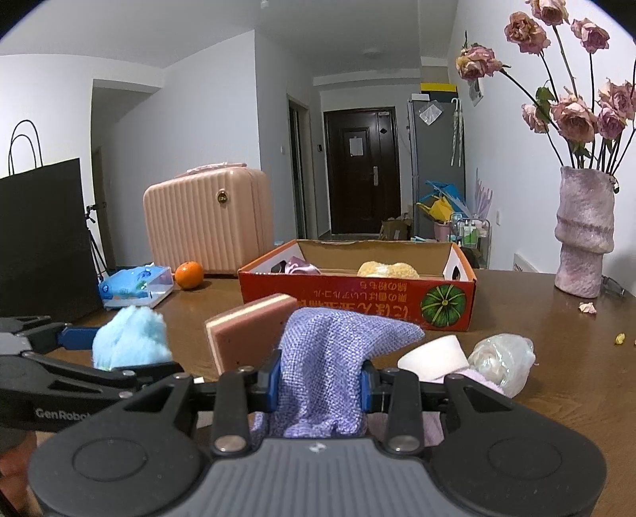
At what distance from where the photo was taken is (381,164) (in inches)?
172.58

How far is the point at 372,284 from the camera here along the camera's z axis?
36.2 centimetres

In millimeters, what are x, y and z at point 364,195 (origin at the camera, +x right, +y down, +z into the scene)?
(747, -1505, 4643)

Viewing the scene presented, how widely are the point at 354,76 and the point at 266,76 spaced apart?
1874 mm

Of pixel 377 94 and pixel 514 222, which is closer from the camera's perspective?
pixel 514 222

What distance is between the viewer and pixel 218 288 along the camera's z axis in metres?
0.571

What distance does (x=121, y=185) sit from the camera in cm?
327.1

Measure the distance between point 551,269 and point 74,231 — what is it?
1.450 meters

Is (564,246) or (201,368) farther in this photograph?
(564,246)

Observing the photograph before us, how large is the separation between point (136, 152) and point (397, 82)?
394.8 cm

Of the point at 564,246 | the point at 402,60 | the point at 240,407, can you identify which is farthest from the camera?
the point at 402,60

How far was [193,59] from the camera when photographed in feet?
7.890

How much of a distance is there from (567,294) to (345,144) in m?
4.629

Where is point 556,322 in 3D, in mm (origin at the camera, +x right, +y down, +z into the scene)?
(353, 53, 333)

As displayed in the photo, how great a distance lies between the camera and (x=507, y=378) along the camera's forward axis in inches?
7.86

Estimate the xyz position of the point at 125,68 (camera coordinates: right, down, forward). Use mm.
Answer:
(-2150, -2438, 2058)

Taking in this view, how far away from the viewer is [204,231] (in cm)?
60.0

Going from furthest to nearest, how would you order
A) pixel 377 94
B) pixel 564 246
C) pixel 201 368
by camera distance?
pixel 377 94
pixel 564 246
pixel 201 368

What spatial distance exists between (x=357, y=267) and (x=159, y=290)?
0.399m

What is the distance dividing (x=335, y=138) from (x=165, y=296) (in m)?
4.627

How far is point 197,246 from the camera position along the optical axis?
0.619 meters

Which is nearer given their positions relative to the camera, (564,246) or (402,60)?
(564,246)

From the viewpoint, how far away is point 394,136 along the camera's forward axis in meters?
4.154
